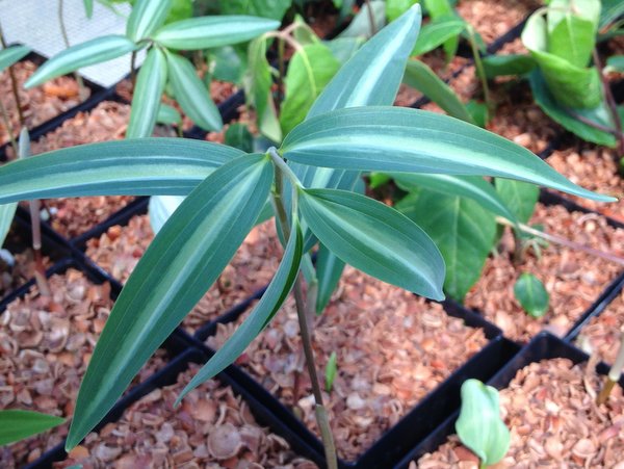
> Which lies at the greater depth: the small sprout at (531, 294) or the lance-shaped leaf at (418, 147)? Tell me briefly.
The small sprout is further.
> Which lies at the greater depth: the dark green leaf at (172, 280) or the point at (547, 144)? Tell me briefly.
The point at (547, 144) is further.
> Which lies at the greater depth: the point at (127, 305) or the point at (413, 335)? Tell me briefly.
The point at (413, 335) is further.
